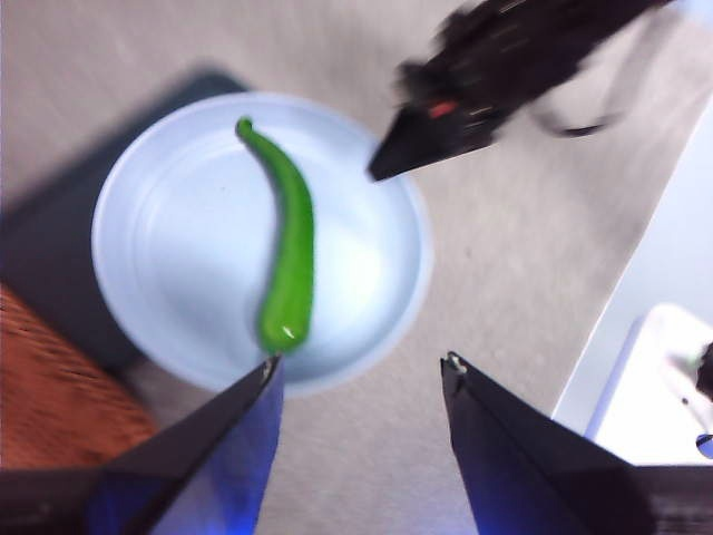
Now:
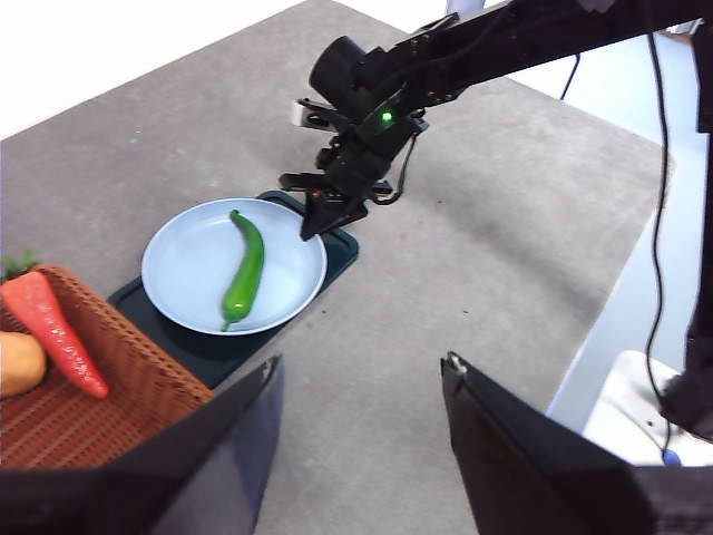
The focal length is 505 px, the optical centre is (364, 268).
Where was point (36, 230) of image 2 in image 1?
out of view
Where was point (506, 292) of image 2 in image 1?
[520, 224]
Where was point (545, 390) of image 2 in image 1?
[564, 358]
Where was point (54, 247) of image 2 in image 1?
out of view
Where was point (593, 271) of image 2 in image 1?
[627, 196]
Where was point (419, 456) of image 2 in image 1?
[407, 451]
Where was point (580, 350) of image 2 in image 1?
[609, 303]
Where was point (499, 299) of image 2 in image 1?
[512, 233]
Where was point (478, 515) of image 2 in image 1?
on the gripper
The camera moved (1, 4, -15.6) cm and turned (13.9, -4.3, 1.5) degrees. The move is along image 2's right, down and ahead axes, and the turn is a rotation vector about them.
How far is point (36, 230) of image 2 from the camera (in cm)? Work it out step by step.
Same point in image 1: out of view, so can't triangulate
Depth ~ 62.0 cm
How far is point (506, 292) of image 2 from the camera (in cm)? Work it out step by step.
Same point in image 1: (520, 224)
Lens distortion: small
Corrected for the turn = (520, 224) rotated by (-13.9, 4.3, -1.5) degrees = (564, 343)
Disparity in x = 564 - 506 = 58 px
Pixels from centre = 564 - 364 = 200 px
Depth = (focal length * move right - pixels from centre * move ahead) / disparity = (505 * 1 - 200 * (-15.6)) / 58 = (505 - (-3120)) / 58 = 3625 / 58 = 62.5 cm
